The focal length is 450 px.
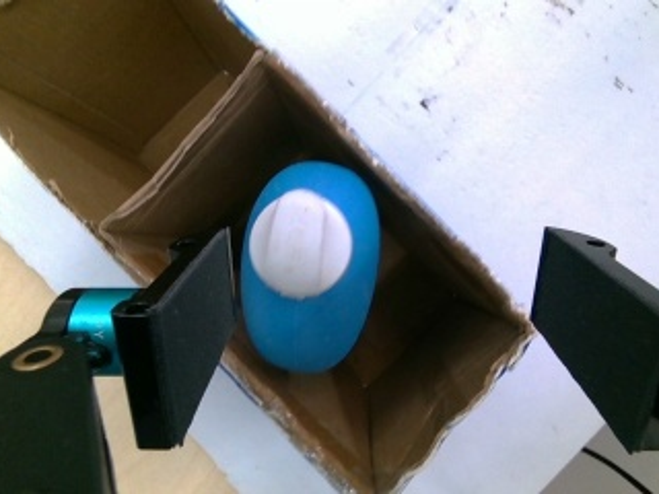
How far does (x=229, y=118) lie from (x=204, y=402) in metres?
0.232

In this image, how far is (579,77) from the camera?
325 millimetres

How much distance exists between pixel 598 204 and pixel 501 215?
2.81 inches

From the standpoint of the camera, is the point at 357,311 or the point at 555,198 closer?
the point at 357,311

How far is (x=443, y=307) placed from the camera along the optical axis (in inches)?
12.56

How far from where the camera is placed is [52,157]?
207 millimetres

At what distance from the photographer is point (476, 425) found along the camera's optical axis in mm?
325

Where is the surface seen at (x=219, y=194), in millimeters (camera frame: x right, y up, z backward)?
(-61, 29, -254)

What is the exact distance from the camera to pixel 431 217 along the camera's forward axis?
16.6 cm

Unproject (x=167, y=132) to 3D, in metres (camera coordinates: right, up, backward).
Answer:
(-0.123, 0.087, -0.345)

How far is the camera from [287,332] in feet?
0.530

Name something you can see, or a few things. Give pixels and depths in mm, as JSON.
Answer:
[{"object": "blue bottle", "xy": [309, 270], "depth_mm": 137}, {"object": "cardboard divider", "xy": [188, 169], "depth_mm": 197}]

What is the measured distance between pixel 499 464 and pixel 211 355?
1.011 ft

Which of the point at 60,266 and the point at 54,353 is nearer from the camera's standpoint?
the point at 54,353

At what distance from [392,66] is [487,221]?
13.7 centimetres

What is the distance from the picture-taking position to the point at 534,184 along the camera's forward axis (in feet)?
1.067

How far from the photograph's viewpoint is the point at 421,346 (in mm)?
294

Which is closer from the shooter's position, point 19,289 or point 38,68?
point 38,68
